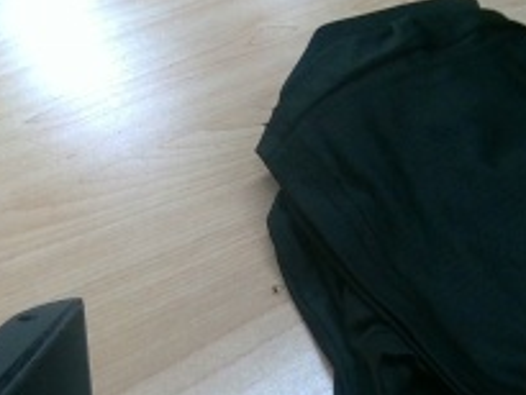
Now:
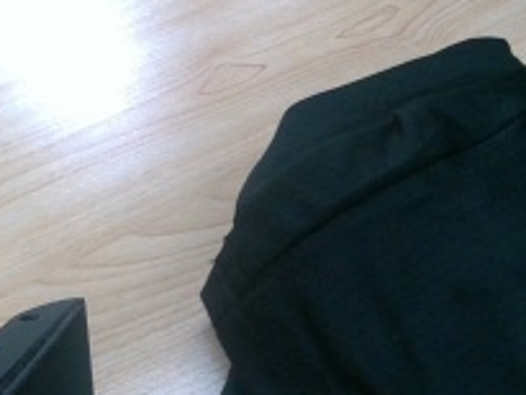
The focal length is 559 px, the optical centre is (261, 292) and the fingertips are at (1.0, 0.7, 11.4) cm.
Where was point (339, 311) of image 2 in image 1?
[351, 140]
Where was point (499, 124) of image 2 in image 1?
[461, 34]
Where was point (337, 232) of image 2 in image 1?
[349, 92]
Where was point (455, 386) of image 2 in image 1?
[430, 185]
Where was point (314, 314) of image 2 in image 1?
[334, 142]
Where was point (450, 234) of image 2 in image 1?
[426, 95]
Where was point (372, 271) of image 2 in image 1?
[372, 116]
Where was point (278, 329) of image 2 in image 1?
[310, 153]
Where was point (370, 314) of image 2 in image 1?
[371, 141]
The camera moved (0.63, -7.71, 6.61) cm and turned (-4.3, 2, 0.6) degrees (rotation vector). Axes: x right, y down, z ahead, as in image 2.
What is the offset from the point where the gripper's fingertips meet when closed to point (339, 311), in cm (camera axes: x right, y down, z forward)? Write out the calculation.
Same point in image 1: (351, 140)
Lens distortion: small
Without the rotation = (351, 140) rotated by (4.3, -2, -0.6) degrees = (331, 94)
Shift in y = 94 - 311 = -217 px
Pixels from centre = 94 - 292 = -198 px
Depth = (focal length * move down - pixels from centre * move ahead) / shift = (559 * (-7.71) - (-198) * 6.61) / (-217) = (-4309.89 - (-1308.78)) / (-217) = -3001.11 / (-217) = 13.8 cm
Right of the camera = (x - centre x) * depth / focal length = (339 - 261) * 13.8 / 559 = 1.9 cm
Down from the camera = (y - centre y) * depth / focal length = (311 - 292) * 13.8 / 559 = 0.5 cm
From the fingertips = (right, down, depth) - fingertips = (1.9, 0.5, 13.8) - (1.0, 0.7, 11.4) = (0.9, -0.2, 2.4) cm
If I closed now, would that point be between the fingertips? no
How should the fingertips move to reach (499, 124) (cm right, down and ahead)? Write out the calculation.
Same point in image 1: (461, 34)
Lens distortion: small
Without the rotation = (461, 34) rotated by (4.3, -2, -0.6) degrees = (444, -17)
Shift in y = -17 - 124 = -141 px
Pixels from centre = -17 - 292 = -309 px
Depth = (focal length * move down - pixels from centre * move ahead) / shift = (559 * (-7.71) - (-309) * 6.61) / (-141) = (-4309.89 - (-2042.49)) / (-141) = -2267.4 / (-141) = 16.1 cm
Right of the camera = (x - centre x) * depth / focal length = (499 - 261) * 16.1 / 559 = 6.9 cm
Down from the camera = (y - centre y) * depth / focal length = (124 - 292) * 16.1 / 559 = -4.8 cm
From the fingertips = (right, down, depth) - fingertips = (6.9, -4.8, 16.1) - (1.0, 0.7, 11.4) = (5.9, -5.5, 4.7) cm
If I closed now, would that point be between the fingertips? no
